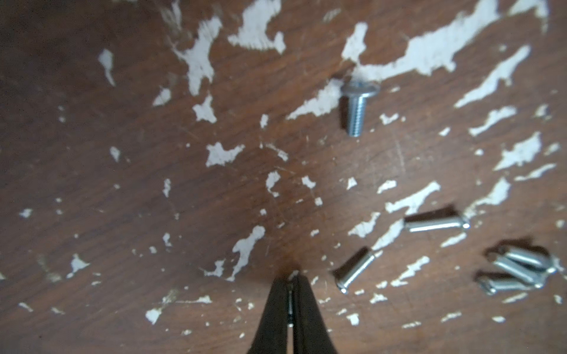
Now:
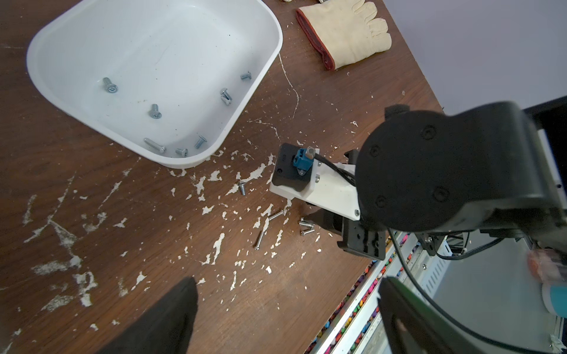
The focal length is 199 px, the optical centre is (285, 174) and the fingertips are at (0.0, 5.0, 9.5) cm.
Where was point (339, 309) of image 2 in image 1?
out of view
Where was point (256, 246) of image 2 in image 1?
[344, 277]
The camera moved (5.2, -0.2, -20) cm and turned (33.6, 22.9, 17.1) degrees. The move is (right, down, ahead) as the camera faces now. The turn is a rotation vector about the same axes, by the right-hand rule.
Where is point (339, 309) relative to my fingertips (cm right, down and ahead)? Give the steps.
Match in image 1: out of view, so can't triangulate
Depth by eye ≈ 29.7 cm
Right of the camera ≈ 8.0 cm
Down from the camera ≈ 18.8 cm
From the fingertips = (right, down, depth) - fingertips = (8.0, 18.8, 29.7) - (0.0, 5.0, 9.5) = (8.0, 13.8, 20.2) cm
Between the fingers? no
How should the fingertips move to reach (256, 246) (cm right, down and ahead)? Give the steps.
Match in image 1: (344, 277)
Lens distortion: small
Without the rotation = (344, 277) rotated by (-33.6, -22.9, -17.1) degrees = (341, 466)
Shift in y = 466 - 246 = 220 px
Pixels from centre = 466 - 174 = 292 px
Depth = (focal length · move down - pixels from centre · move ahead) / shift = (199 · (-0.2) - 292 · (-20)) / 220 = (-39.8 - (-5840)) / 220 = 5800.2 / 220 = 26.4 cm
Right of the camera ≈ -3.9 cm
Down from the camera ≈ 8.9 cm
From the fingertips = (right, down, depth) - fingertips = (-3.9, 8.9, 26.4) - (0.0, 5.0, 9.5) = (-3.9, 3.9, 16.9) cm
Between the fingers? no
